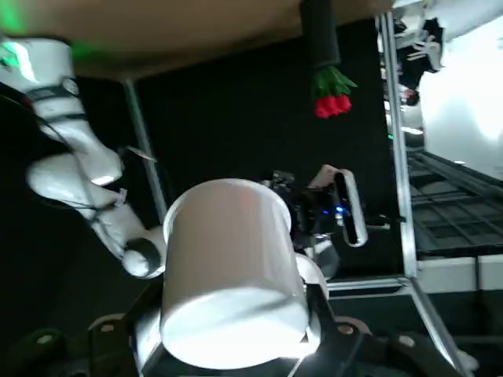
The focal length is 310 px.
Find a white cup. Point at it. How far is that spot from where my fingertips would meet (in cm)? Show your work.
Where the fingertips would meet: pixel (236, 291), depth ≈ 15.6 cm
White cup: pixel (234, 305), depth ≈ 11.6 cm
Forward = object depth − fingertip depth = 11.6 − 15.6 = -4.0 cm
Right of the fingertips ≈ 0.1 cm
Down from the fingertips ≈ -0.8 cm
Straight-line distance = √(forward² + right² + down²) = √((-4.0)² + 0.1² + (-0.8)²) = 4.1 cm
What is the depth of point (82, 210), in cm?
82.4
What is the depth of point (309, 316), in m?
0.125
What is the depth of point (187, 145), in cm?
151.6
